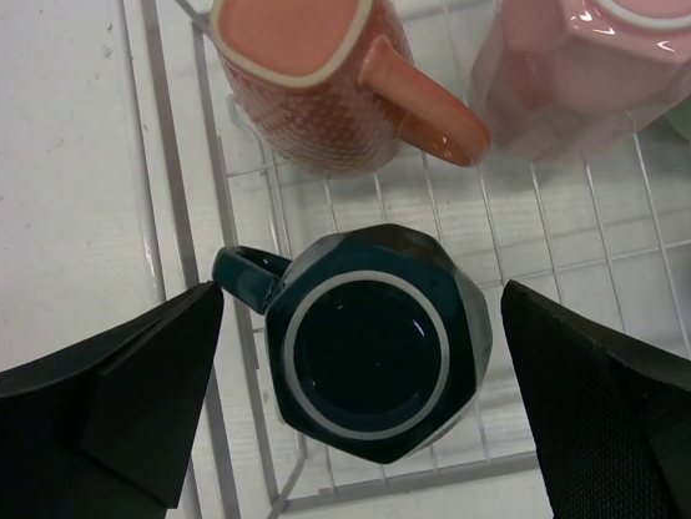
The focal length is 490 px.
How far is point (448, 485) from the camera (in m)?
0.283
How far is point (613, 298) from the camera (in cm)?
28.1
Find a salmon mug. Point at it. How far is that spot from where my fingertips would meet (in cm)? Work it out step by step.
Where the fingertips would meet: pixel (358, 286), depth: about 14.9 cm
Salmon mug: pixel (307, 31), depth: about 15.3 cm
Ahead = object depth - fingertip depth = 15.3 - 14.9 = 0.4 cm
Right of the fingertips: about -1.6 cm
Down from the fingertips: about -7.9 cm
Straight-line distance = sqrt(ahead^2 + right^2 + down^2) = sqrt(0.4^2 + (-1.6)^2 + (-7.9)^2) = 8.1 cm
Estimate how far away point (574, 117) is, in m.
0.174
